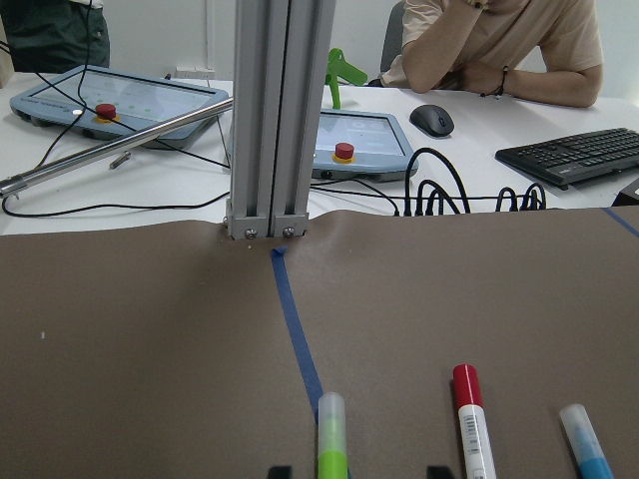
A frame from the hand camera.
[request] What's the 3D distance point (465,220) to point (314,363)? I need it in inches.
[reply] 10.0 inches
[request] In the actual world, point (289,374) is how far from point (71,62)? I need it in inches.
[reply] 45.4 inches
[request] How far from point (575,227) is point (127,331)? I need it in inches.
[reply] 17.8 inches
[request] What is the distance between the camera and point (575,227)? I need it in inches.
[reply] 19.6 inches
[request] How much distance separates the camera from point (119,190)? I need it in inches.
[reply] 24.5 inches
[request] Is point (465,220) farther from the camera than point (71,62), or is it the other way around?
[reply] Point (71,62)
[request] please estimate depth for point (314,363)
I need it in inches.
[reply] 11.9 inches
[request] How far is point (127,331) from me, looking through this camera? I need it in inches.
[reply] 12.0 inches
